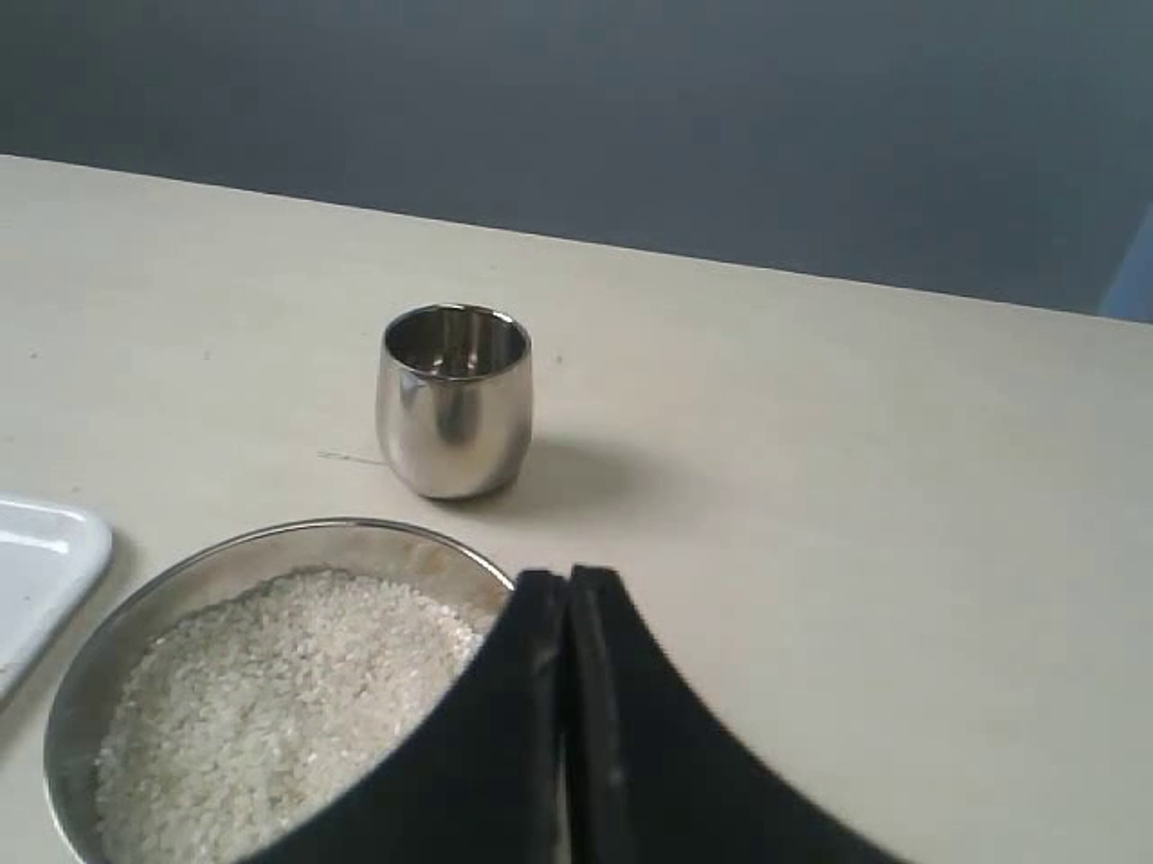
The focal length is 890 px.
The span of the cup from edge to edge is 6.9 centimetres.
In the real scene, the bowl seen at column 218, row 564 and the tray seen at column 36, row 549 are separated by 12.9 centimetres, point to point.
